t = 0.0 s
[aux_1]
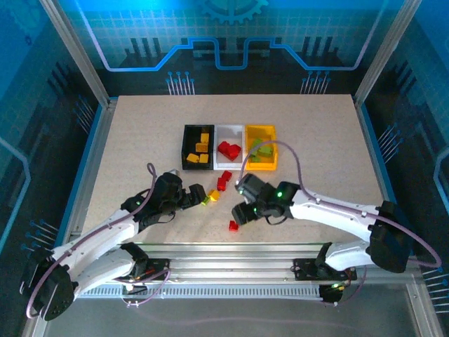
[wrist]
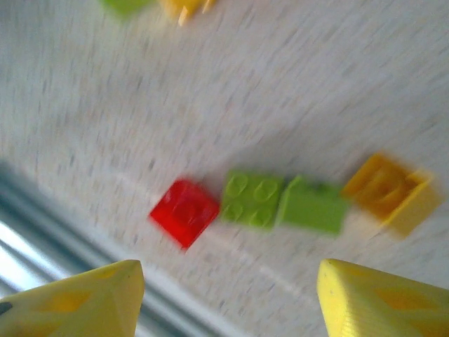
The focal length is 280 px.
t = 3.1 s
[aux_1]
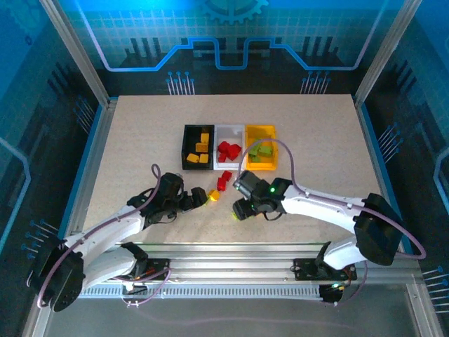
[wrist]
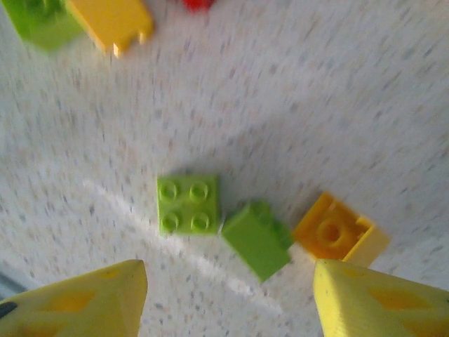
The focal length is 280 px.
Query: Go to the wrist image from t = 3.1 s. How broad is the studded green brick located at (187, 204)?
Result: 3.3 centimeters
